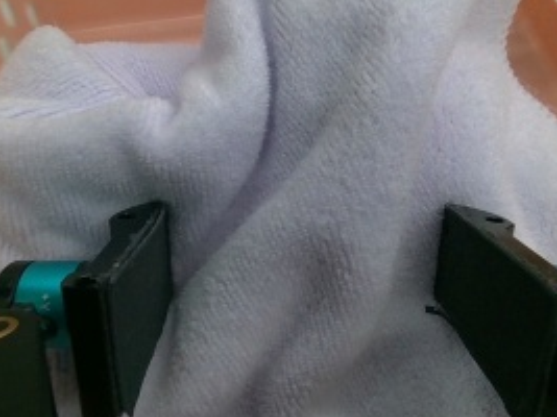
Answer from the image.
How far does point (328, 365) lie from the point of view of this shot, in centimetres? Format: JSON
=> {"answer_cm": 9.5}
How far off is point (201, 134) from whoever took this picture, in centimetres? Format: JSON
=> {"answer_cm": 9.0}
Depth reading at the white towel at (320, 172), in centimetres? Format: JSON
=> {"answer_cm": 9.0}
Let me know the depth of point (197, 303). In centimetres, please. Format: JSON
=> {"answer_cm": 9.5}
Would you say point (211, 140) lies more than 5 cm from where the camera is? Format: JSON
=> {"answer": true}
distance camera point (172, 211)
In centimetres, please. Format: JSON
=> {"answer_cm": 9.6}
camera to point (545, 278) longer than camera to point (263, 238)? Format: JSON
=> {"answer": false}
